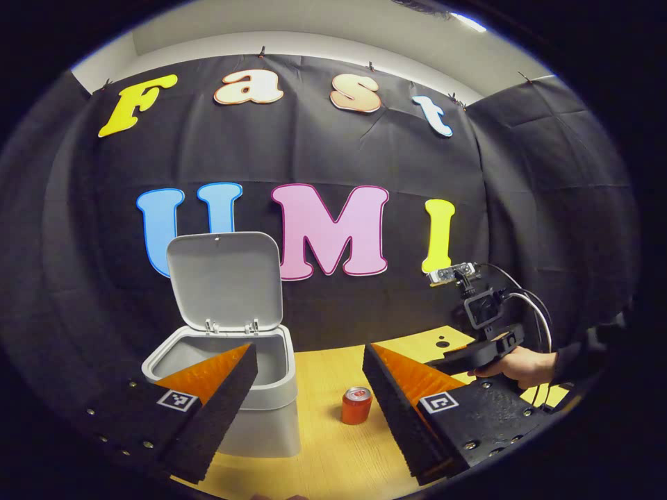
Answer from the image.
**Question:** point [239, 204] further from lens than point [184, 348]
Return JSON.
**Answer:** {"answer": true}

**Question:** Is point [164, 217] more remote from the camera than the black cloth wall at [352, 160]? Return JSON.
**Answer:** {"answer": false}

**Question:** Does point [266, 192] fall at a range of less than 430 millimetres from the camera? Return JSON.
**Answer:** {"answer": false}

